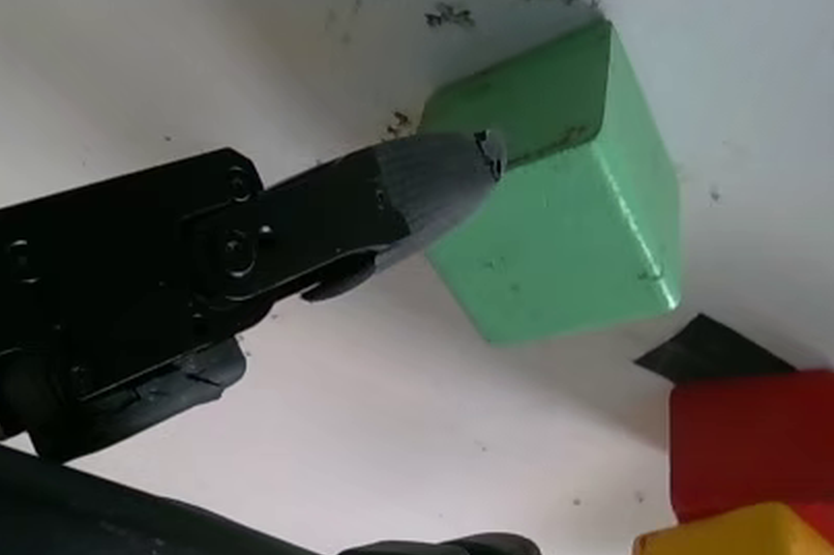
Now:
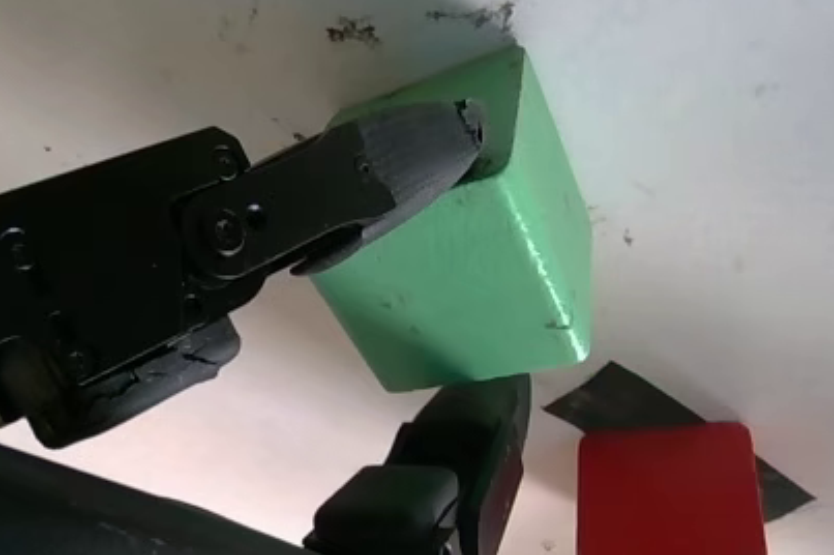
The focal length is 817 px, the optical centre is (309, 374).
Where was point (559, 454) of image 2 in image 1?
[650, 405]
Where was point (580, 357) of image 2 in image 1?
[671, 305]
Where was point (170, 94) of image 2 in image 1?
[280, 83]
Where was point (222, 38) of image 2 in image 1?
[328, 29]
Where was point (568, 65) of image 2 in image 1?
[654, 35]
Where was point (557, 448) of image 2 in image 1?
[648, 399]
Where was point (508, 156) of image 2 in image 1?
[599, 123]
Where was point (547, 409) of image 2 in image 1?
[637, 362]
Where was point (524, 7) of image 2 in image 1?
out of view
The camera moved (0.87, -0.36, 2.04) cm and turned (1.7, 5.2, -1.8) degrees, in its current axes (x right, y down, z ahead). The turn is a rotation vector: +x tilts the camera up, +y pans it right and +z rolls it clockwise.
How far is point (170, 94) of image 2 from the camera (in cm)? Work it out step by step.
Match in image 1: (280, 83)
Lens distortion: small
Corrected for the turn = (280, 83) rotated by (-1.7, -5.2, 1.8) degrees = (215, 106)
Shift in x = 215 - 170 = 45 px
Pixels from centre = 215 - 309 = -94 px
Depth = (focal length * move right - pixels from centre * move ahead) / shift = (817 * 0.87 - (-94) * 2.04) / 45 = (710.79 - (-191.76)) / 45 = 902.55 / 45 = 20.1 cm
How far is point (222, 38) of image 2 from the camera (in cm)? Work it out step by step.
Match in image 1: (328, 29)
Lens distortion: small
Corrected for the turn = (328, 29) rotated by (-1.7, -5.2, 1.8) degrees = (264, 56)
Shift in x = 264 - 222 = 42 px
Pixels from centre = 264 - 309 = -45 px
Depth = (focal length * move right - pixels from centre * move ahead) / shift = (817 * 0.87 - (-45) * 2.04) / 42 = (710.79 - (-91.8)) / 42 = 802.59 / 42 = 19.1 cm
